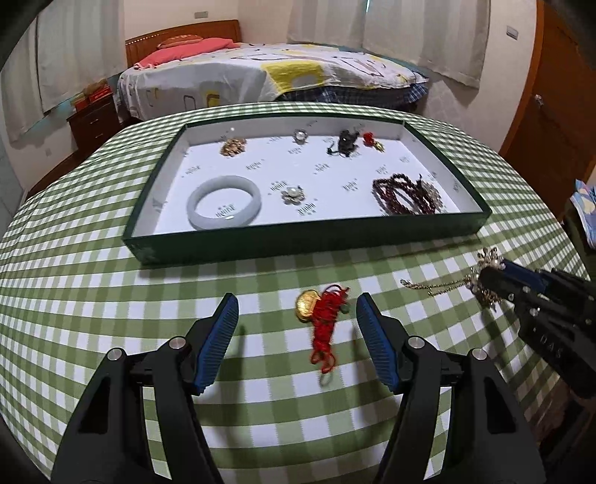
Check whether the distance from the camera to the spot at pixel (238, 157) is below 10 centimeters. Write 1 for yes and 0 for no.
0

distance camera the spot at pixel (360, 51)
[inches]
around 51.6 inches

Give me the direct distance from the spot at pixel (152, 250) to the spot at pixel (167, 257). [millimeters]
around 14 millimeters

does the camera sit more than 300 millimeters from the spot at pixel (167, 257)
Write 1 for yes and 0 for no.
0

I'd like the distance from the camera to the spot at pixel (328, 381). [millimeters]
around 116 millimeters

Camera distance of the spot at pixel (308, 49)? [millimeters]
around 1131 millimeters

